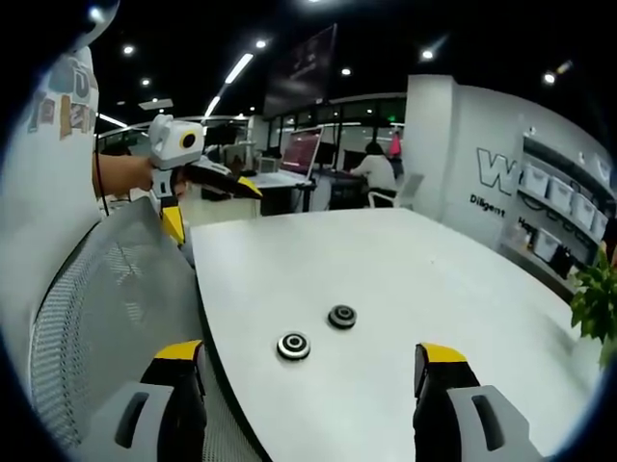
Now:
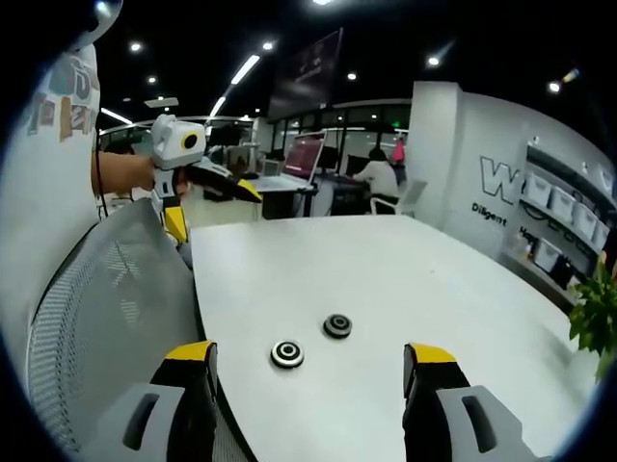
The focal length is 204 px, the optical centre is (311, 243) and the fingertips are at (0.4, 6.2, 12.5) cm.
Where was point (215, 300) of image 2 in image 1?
[217, 297]
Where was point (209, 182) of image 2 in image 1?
[208, 180]
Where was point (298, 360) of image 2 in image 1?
[304, 352]
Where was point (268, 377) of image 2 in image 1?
[274, 370]
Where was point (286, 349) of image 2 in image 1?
[293, 341]
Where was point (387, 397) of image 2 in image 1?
[393, 388]
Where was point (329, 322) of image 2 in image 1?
[333, 313]
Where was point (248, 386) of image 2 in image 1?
[254, 379]
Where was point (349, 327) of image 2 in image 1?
[354, 318]
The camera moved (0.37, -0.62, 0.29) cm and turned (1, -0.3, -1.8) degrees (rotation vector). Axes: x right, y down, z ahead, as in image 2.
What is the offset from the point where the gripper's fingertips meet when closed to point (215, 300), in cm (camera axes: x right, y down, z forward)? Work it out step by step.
Match in image 1: (217, 297)
Lens distortion: too large to triangulate
Depth by eye ≈ 31.3 cm
Right of the camera ≈ -16.4 cm
Down from the camera ≈ 9.8 cm
From the fingertips = (right, down, depth) − fingertips = (-16.4, 9.8, 31.3) − (0.4, 6.2, 12.5) = (-16.8, 3.6, 18.8) cm
Would the fingertips close on that exact spot? no
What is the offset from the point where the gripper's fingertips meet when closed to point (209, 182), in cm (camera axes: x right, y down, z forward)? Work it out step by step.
Match in image 1: (208, 180)
Lens distortion: too large to triangulate
Depth by eye ≈ 26.5 cm
Right of the camera ≈ -15.0 cm
Down from the camera ≈ -9.1 cm
From the fingertips = (right, down, depth) − fingertips = (-15.0, -9.1, 26.5) − (0.4, 6.2, 12.5) = (-15.4, -15.3, 14.0) cm
Would the fingertips close on that exact spot? no
